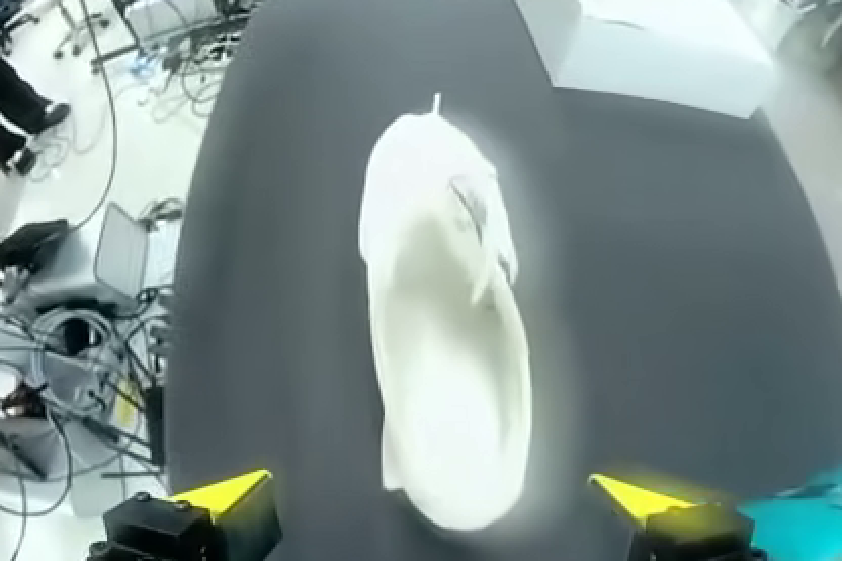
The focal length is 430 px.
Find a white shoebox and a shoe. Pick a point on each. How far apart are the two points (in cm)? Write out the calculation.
White shoebox: at (632, 19), depth: about 29.3 cm
Shoe: at (450, 323), depth: about 22.2 cm
Difference in the image plane: about 33.8 cm
Depth difference = 29.3 - 22.2 = 7.1 cm
Distance = sqrt(difference in the image plane^2 + depth difference^2) = sqrt(33.8^2 + 7.1^2) = 34.5 cm
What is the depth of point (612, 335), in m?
0.312
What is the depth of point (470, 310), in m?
0.220
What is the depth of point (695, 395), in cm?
30.1
